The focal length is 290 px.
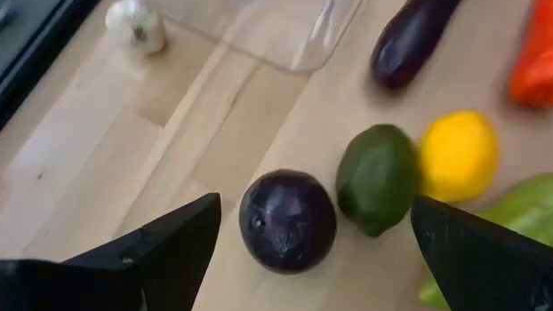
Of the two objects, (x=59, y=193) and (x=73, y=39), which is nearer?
(x=59, y=193)

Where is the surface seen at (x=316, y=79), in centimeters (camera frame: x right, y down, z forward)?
(3.6, -6.7, 25.2)

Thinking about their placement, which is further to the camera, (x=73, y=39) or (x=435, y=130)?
(x=73, y=39)

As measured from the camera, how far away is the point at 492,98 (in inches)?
9.09

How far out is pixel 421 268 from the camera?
206 mm

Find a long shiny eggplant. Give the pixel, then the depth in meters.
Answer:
[411, 38], 0.211 meters

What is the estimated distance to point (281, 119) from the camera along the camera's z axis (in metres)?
0.247

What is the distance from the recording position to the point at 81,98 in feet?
0.897

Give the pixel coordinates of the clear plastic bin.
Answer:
(260, 27)

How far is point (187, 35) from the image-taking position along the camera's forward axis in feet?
0.913

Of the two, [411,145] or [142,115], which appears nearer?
[411,145]

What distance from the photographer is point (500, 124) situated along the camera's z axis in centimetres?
22.5

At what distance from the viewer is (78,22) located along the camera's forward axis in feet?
0.969

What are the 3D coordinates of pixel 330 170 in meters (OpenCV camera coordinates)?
(0.043, 0.012, 0.231)

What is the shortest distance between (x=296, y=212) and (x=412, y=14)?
17.5 cm

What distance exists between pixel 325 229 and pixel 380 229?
0.119 feet

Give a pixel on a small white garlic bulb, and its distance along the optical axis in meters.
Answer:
[137,23], 0.243 meters

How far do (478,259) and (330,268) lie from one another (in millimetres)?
156

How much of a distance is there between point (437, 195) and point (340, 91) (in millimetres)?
114

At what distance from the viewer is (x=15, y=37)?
0.919ft
